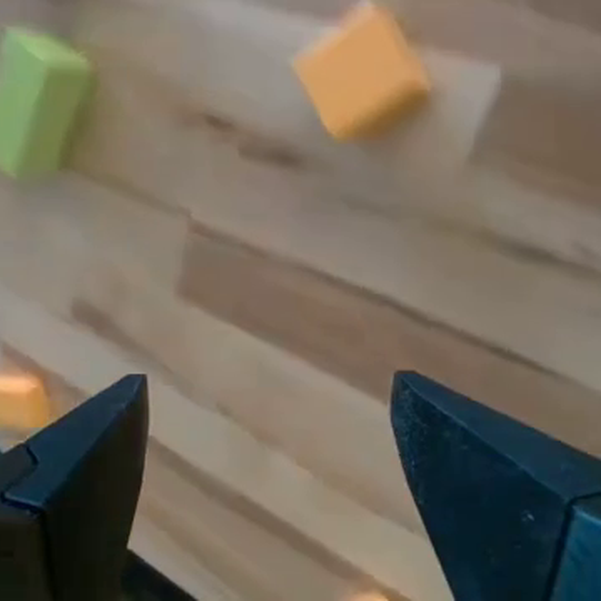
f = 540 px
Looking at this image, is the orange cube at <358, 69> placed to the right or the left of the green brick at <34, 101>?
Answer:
right
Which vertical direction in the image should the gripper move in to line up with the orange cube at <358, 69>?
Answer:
up
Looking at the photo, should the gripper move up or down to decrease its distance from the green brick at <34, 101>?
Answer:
up
